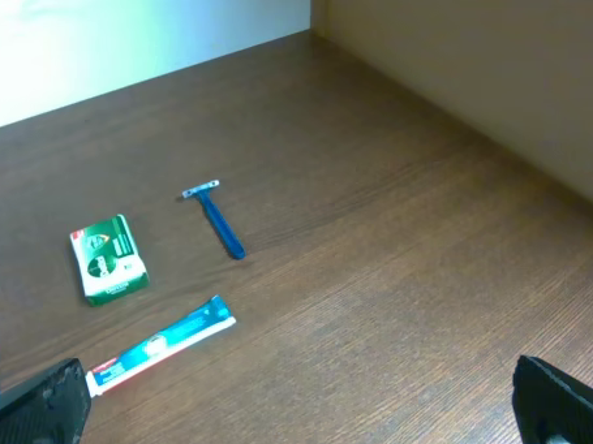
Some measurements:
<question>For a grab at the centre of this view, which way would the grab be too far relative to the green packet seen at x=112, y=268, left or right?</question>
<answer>right</answer>
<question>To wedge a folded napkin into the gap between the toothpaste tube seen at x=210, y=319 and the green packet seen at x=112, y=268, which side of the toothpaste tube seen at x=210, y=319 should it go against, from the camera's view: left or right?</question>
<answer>left</answer>
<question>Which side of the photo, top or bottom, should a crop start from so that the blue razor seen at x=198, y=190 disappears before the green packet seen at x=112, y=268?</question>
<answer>top</answer>
